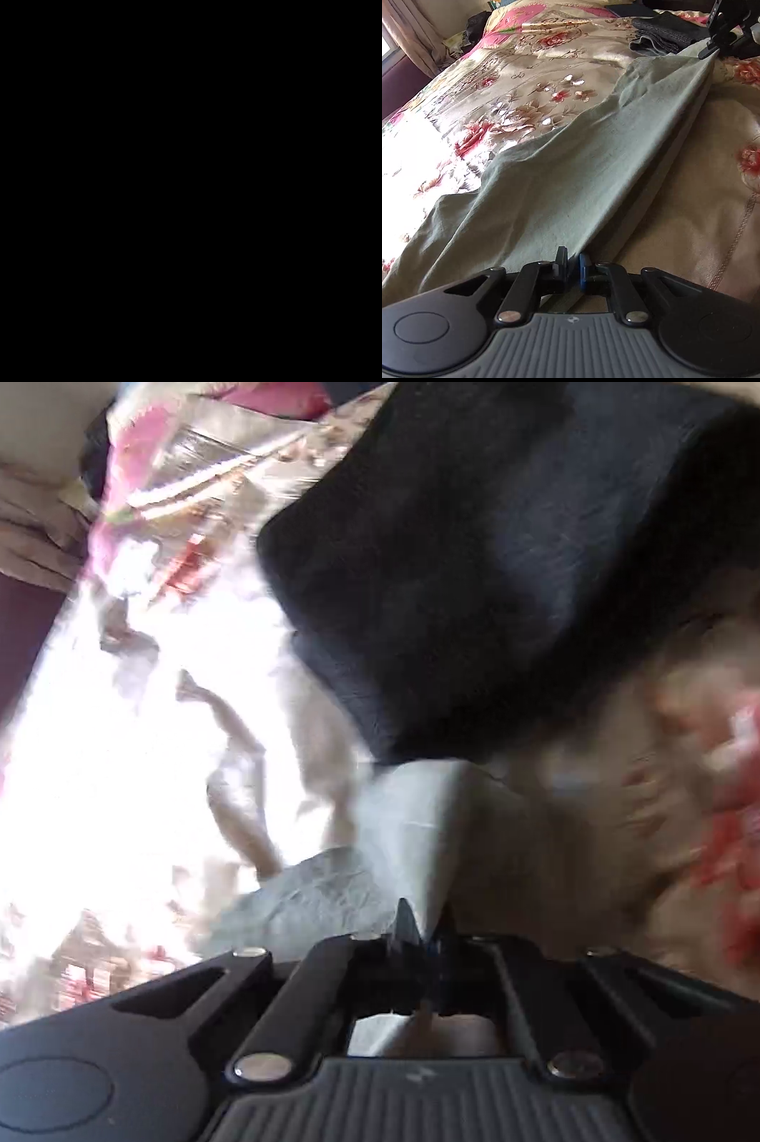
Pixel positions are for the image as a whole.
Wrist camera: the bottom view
the surface at <43, 530> depth estimate - 65 in
closer to camera (the folded black garment at <499, 556> vs the surface at <70, 681>) - the folded black garment at <499, 556>
more remote of the surface at <499, 385> and the surface at <648, 418> - the surface at <499, 385>
